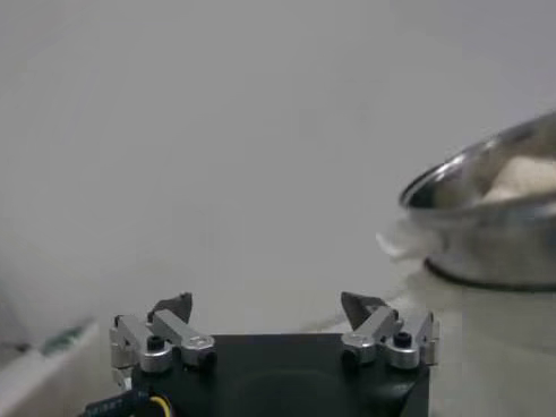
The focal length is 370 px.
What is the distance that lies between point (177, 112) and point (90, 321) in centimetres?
39.4

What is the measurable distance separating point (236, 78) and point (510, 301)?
525mm

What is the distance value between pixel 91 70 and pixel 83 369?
601 mm

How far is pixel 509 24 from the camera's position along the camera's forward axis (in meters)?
0.620

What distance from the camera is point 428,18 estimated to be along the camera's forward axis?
622mm

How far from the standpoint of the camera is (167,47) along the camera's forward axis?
64.4 cm

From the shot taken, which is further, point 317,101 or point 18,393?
point 317,101

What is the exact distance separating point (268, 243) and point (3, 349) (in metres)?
0.582

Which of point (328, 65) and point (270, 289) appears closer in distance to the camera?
point (328, 65)

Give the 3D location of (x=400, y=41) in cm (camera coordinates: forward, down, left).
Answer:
(62.9, -27.4, -19.9)

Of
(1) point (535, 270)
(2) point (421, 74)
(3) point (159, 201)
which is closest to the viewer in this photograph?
(1) point (535, 270)

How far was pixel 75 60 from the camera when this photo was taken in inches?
25.69

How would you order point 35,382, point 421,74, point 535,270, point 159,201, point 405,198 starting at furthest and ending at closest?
point 159,201 > point 421,74 > point 35,382 > point 405,198 > point 535,270

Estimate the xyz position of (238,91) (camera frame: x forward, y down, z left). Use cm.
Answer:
(65.1, -20.5, 7.1)

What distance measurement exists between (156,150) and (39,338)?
47.4 centimetres

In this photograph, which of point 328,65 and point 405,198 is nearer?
point 405,198

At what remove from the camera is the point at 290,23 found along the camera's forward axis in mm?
632

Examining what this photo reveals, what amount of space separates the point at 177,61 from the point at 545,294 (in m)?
0.613

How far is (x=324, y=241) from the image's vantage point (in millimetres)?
684

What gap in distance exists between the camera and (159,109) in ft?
2.168

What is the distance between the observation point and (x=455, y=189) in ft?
1.506

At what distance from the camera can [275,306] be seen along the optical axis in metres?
0.705

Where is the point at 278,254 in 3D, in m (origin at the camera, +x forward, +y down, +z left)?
(0.691, 0.085, 0.002)
